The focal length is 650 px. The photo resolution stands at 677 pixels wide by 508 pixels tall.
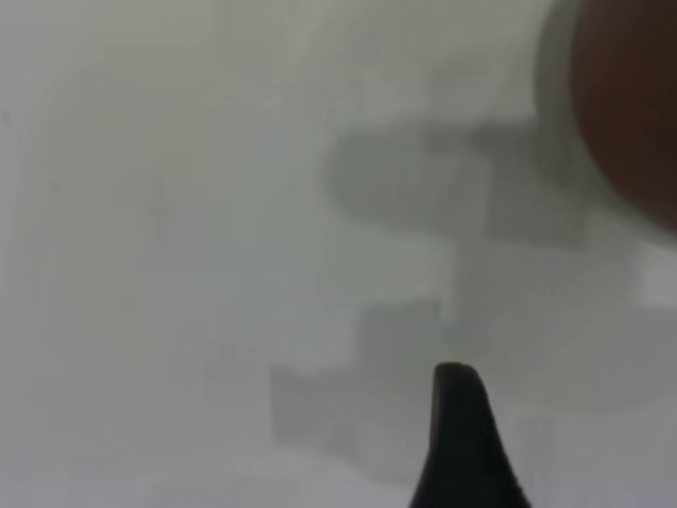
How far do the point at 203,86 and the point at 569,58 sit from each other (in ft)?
0.357

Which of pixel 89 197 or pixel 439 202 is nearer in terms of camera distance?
pixel 439 202

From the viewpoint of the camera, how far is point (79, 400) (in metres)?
0.229

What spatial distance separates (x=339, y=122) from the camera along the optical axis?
197 millimetres

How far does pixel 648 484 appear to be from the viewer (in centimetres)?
19.6

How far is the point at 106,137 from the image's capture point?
21.2cm

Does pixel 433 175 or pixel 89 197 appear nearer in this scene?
pixel 433 175

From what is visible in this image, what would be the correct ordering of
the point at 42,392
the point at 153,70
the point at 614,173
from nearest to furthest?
the point at 614,173 → the point at 153,70 → the point at 42,392

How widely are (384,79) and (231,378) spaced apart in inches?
4.26

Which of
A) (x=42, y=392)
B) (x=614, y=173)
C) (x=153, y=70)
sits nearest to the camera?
(x=614, y=173)

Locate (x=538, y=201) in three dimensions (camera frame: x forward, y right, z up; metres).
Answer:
(0.190, 0.056, 0.018)

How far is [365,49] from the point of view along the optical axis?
0.633 feet

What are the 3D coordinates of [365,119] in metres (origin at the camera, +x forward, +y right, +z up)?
(0.196, 0.006, 0.043)

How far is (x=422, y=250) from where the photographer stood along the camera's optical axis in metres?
0.198

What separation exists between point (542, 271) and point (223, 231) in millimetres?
100

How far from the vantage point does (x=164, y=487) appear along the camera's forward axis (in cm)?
22.8

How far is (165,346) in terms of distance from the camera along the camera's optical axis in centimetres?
21.9

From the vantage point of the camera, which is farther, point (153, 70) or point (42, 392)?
point (42, 392)

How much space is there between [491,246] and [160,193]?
10.7 cm

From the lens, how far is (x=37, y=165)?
0.715 feet

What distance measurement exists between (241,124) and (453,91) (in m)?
0.066

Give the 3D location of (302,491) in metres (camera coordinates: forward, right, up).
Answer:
(0.218, -0.015, -0.077)

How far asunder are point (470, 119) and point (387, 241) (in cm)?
4.4
